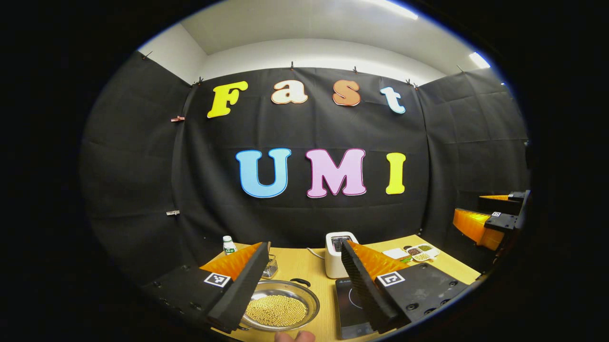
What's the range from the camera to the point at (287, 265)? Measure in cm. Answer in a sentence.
Along the camera's viewing axis, the point at (287, 265) is 61.6 cm out.
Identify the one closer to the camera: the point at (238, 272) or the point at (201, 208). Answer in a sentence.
Of the point at (238, 272) and the point at (201, 208), the one in front from the camera's view is the point at (238, 272).
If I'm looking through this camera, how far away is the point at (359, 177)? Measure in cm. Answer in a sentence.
The range from the camera to the point at (359, 177) is 91.0 cm.
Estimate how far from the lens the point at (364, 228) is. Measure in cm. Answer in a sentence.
The depth at the point at (364, 228) is 92.4 cm.
